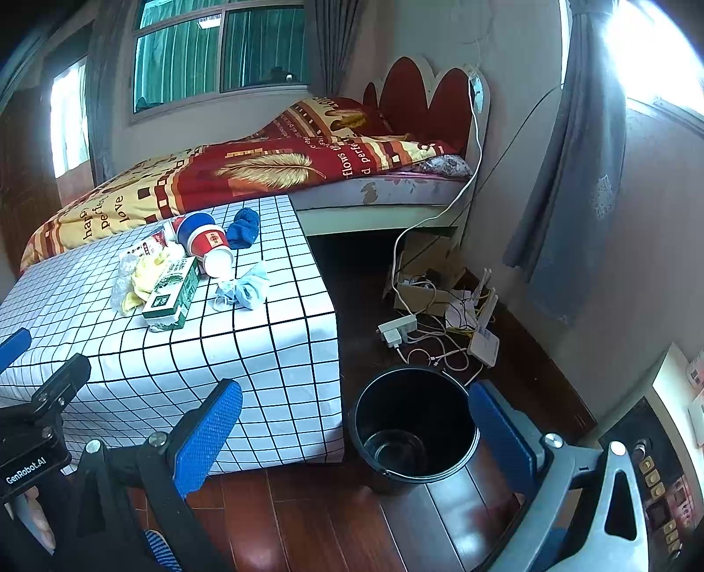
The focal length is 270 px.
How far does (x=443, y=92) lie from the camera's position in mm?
901

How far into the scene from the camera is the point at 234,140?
1.68m

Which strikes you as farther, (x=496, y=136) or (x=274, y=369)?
(x=496, y=136)

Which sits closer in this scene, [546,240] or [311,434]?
[311,434]

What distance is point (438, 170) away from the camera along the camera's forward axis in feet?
2.88

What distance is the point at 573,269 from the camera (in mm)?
487

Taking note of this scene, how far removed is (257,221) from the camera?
51.6 cm

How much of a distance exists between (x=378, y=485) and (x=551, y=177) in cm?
87.1

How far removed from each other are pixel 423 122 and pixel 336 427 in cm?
134.7

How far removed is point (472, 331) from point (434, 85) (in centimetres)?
115.4

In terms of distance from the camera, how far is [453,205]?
999 mm

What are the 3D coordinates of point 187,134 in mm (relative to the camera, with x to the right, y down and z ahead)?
(-1329, -1338, 1519)

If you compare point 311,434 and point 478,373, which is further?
point 478,373

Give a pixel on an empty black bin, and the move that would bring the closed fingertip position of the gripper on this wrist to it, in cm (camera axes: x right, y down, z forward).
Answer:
(413, 431), offset (14.9, 29.3, 49.7)

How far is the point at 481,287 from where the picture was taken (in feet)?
3.36

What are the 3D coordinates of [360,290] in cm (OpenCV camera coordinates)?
(2.2, -5.3, 111.1)

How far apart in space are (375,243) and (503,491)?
119.5 cm

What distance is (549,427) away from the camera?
2.053 feet
